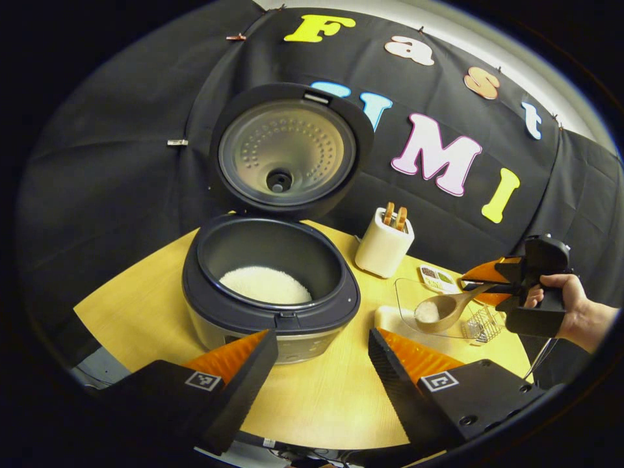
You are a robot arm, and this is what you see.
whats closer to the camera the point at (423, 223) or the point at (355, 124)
point at (355, 124)
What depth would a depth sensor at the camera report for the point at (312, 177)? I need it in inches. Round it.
13
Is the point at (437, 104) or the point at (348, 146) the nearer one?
point at (348, 146)
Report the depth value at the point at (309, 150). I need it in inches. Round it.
11
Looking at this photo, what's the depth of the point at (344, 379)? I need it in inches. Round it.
10
